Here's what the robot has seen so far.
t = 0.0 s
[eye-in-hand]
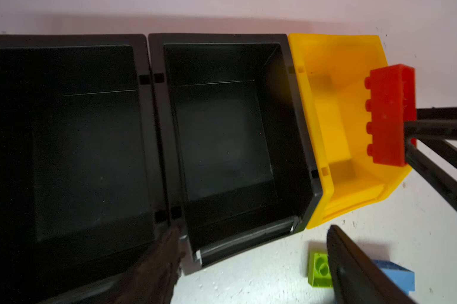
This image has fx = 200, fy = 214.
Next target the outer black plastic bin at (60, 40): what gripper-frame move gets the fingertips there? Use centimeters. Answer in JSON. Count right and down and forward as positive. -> {"right_cm": -12.7, "down_cm": -7.6, "forward_cm": 8.2}
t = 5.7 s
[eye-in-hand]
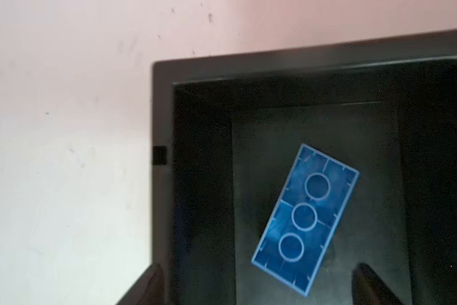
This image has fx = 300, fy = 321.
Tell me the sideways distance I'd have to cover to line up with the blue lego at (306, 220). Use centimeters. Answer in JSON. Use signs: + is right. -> {"right_cm": 2.6}
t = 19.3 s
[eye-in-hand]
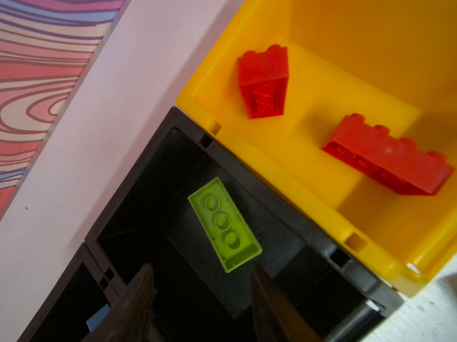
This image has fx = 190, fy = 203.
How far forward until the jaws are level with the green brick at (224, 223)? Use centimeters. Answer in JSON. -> {"value_cm": 6.2}
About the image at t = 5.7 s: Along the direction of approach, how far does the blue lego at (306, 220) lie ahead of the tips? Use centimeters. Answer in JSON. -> {"value_cm": 5.2}
